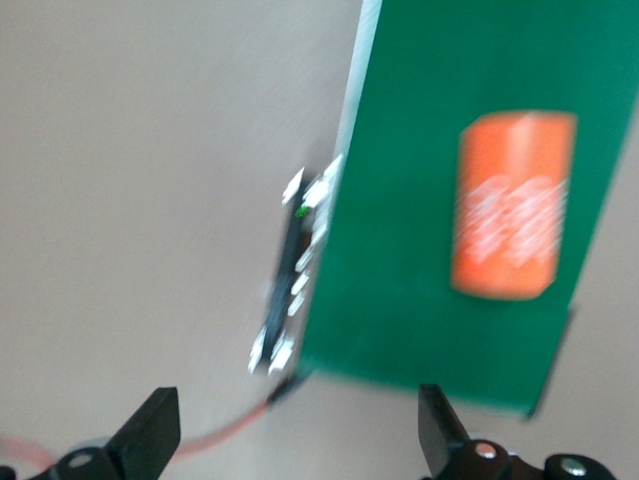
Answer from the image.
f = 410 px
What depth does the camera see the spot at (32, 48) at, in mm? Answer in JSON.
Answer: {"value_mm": 290}
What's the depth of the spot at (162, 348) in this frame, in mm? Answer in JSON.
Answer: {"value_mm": 326}
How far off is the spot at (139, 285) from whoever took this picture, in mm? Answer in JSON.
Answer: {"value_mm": 318}
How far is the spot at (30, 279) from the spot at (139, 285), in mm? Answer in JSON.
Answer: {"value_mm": 88}
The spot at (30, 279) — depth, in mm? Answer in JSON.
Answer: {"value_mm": 322}
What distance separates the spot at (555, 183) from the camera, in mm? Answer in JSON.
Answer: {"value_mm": 207}
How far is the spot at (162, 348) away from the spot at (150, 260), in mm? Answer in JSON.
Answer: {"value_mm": 72}
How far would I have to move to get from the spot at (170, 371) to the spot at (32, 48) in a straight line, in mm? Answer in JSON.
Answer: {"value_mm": 259}
